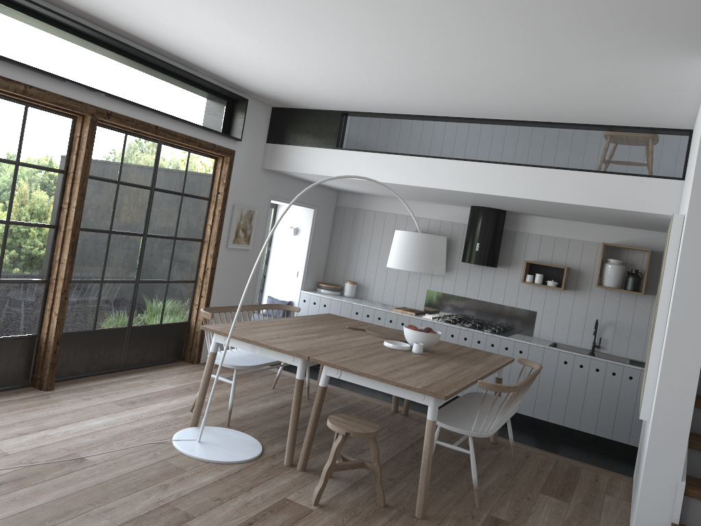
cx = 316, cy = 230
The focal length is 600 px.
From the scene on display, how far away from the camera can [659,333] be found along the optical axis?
3.53m

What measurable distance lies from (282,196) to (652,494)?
4.90m

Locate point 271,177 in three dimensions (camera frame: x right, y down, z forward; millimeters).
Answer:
(-509, -615, 6950)

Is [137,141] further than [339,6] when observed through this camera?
Yes

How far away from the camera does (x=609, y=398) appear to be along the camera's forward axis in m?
6.10

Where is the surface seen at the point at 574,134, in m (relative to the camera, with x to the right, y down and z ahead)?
(2.25, -0.84, 5.28)

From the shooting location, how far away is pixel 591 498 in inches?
171

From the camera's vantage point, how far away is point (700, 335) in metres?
3.18

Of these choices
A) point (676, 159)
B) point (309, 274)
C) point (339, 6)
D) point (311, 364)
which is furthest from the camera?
point (309, 274)

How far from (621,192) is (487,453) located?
2411 millimetres

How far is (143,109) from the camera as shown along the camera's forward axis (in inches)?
202

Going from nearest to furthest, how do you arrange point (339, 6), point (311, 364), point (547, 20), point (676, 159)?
point (547, 20) → point (339, 6) → point (311, 364) → point (676, 159)

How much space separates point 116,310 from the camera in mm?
5403

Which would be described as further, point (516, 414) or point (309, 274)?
point (309, 274)

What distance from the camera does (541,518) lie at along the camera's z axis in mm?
3866

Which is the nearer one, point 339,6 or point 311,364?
point 339,6

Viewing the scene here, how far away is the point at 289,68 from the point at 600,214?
3220 mm

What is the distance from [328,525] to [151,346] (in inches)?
122

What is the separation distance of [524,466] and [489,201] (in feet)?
8.48

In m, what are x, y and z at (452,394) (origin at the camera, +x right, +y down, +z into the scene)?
(0.82, 0.98, 3.62)

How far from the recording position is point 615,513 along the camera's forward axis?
4.14 metres

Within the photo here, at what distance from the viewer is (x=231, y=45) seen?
4.56 metres

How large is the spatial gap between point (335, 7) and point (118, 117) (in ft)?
7.52
